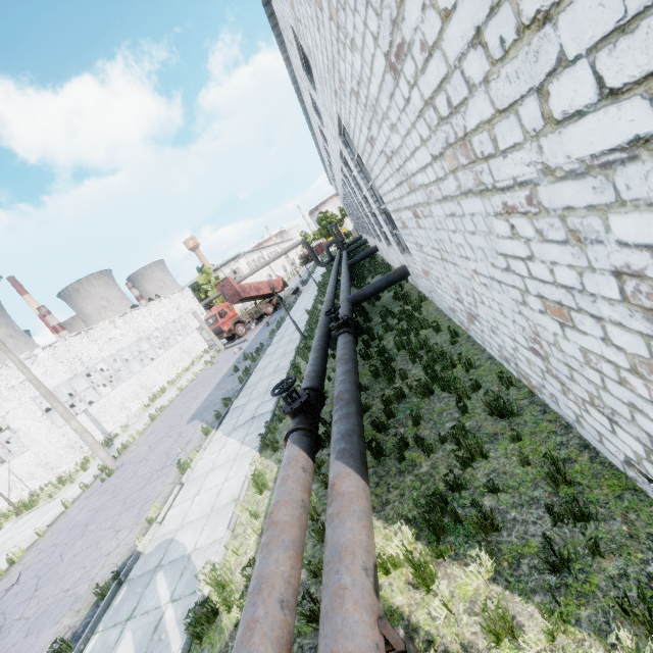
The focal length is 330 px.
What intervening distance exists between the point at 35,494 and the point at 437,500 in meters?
25.2

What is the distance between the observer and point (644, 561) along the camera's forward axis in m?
3.10

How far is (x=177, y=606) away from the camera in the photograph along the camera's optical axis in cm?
589

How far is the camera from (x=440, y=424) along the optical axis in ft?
20.5

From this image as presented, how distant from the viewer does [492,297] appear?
502 cm

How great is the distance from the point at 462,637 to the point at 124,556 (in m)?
8.73

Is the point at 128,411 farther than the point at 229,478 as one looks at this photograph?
Yes

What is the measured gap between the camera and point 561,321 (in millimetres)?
3291

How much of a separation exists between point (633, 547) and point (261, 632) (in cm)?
376

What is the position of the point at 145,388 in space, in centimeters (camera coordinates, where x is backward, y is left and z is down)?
(-2884, 1600, 545)

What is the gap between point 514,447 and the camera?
4.94 metres

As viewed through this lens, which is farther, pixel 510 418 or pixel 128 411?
pixel 128 411

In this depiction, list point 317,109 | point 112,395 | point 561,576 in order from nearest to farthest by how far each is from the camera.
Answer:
point 561,576 < point 317,109 < point 112,395

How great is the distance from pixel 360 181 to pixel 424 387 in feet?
31.2

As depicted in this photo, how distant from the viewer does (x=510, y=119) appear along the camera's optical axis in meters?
2.36

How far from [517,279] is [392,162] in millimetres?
3955

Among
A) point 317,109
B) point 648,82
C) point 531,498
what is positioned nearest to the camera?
point 648,82

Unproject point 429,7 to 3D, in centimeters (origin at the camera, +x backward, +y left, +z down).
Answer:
(-257, -81, -251)

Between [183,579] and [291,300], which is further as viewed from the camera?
[291,300]

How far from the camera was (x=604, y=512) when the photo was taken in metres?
3.61

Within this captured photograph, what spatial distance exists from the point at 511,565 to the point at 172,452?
42.9ft

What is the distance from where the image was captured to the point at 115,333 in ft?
95.1

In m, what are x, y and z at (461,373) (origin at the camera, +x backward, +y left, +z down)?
(-7.29, -3.02, 1.06)
